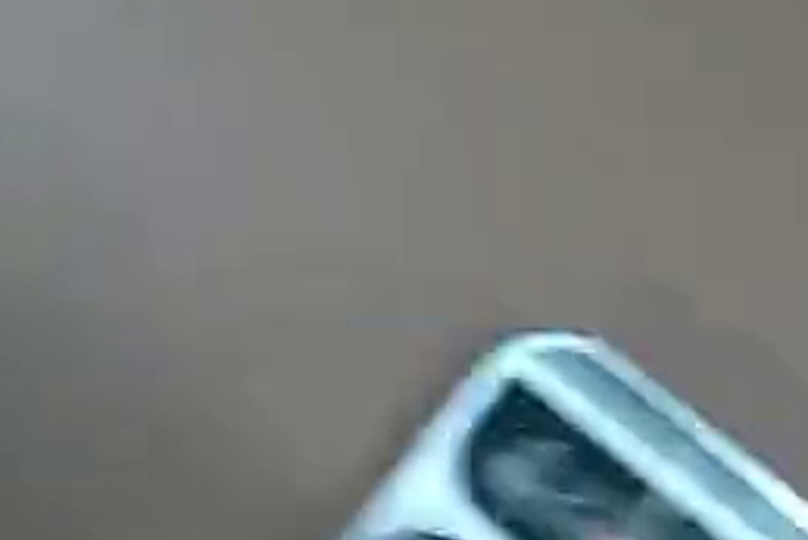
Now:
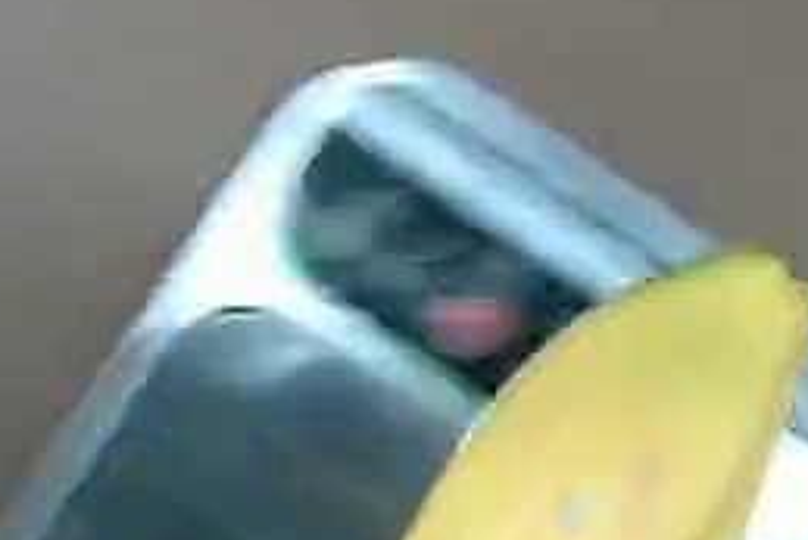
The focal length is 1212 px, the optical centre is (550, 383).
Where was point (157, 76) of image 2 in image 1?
[366, 326]
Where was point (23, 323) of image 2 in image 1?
[236, 528]
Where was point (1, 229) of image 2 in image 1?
[224, 446]
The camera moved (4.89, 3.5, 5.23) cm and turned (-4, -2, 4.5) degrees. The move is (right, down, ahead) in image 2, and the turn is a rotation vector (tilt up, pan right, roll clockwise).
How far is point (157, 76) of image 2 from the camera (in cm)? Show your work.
In image 1: (366, 326)
Lens distortion: small
Corrected for the turn = (366, 326) rotated by (4, 2, -4.5) degrees = (401, 254)
Shift in x = 401 − 157 = 244 px
Pixels from centre = 401 − 550 = -149 px
Depth = (focal length × move right − pixels from centre × move ahead) ÷ shift = (1212 × 4.89 − (-149) × 5.23) ÷ 244 = (5926.68 − (-779.27)) ÷ 244 = 6705.95 ÷ 244 = 27.5 cm
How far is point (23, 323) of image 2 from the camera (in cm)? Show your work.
In image 1: (236, 528)
Lens distortion: small
Corrected for the turn = (236, 528) rotated by (4, 2, -4.5) degrees = (291, 464)
Shift in x = 291 − 23 = 268 px
Pixels from centre = 291 − 550 = -259 px
Depth = (focal length × move right − pixels from centre × move ahead) ÷ shift = (1212 × 4.89 − (-259) × 5.23) ÷ 268 = (5926.68 − (-1354.57)) ÷ 268 = 7281.25 ÷ 268 = 27.2 cm
